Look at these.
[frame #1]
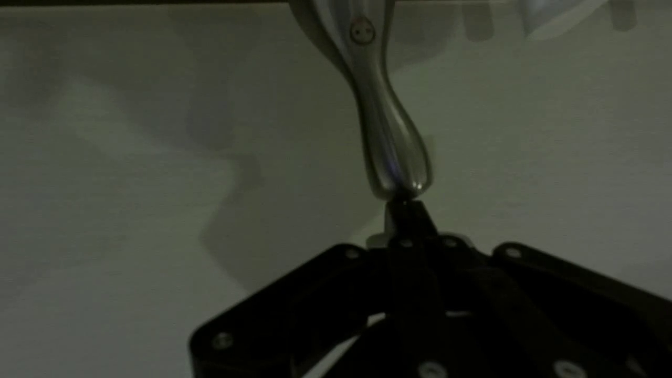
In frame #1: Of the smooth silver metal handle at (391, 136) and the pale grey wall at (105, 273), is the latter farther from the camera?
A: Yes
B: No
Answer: A
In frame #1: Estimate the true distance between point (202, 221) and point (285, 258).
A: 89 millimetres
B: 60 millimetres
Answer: B
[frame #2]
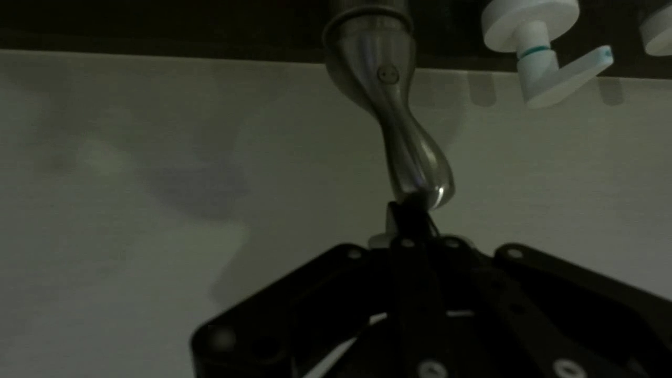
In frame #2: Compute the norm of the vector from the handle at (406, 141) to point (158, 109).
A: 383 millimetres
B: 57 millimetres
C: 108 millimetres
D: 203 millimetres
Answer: D
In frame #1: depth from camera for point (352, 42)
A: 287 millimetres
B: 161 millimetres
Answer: B
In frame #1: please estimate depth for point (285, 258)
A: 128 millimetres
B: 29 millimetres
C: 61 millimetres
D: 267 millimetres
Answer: D
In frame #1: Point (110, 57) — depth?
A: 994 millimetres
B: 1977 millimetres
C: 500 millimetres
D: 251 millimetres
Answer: D
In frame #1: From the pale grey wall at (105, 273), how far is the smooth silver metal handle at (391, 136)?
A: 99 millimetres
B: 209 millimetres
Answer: B
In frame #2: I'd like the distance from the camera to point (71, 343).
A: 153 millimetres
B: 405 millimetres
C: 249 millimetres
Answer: C
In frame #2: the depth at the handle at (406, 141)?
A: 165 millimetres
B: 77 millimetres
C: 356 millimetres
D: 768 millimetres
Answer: A
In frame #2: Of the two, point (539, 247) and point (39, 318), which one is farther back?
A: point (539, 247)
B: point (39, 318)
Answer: A
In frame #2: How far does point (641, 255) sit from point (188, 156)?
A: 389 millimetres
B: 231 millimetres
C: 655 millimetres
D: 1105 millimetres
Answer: A
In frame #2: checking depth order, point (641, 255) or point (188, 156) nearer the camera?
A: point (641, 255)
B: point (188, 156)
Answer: B
